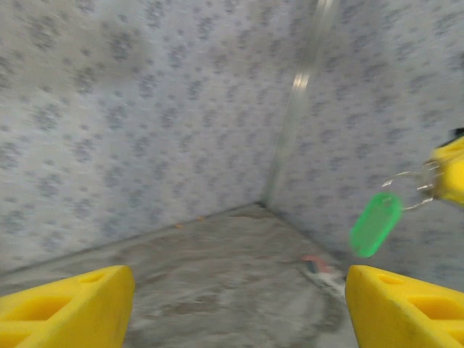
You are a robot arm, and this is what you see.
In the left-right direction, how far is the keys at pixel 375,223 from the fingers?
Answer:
Approximately 8.8 cm right.
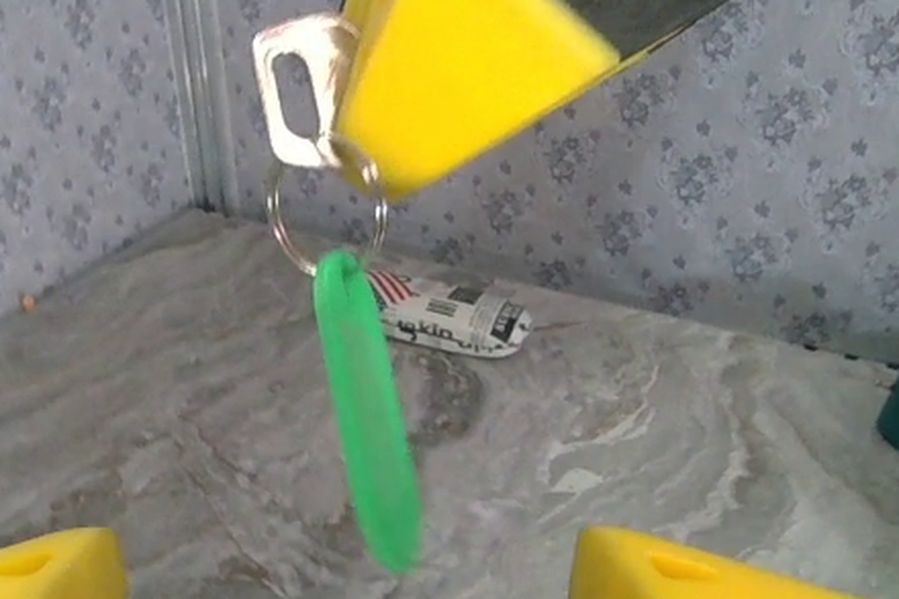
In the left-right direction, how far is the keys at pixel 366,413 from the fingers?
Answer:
Approximately 0.3 cm right.
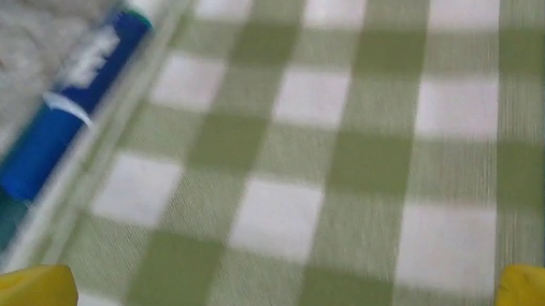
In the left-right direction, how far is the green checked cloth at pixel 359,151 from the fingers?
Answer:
Approximately 2.5 cm right.
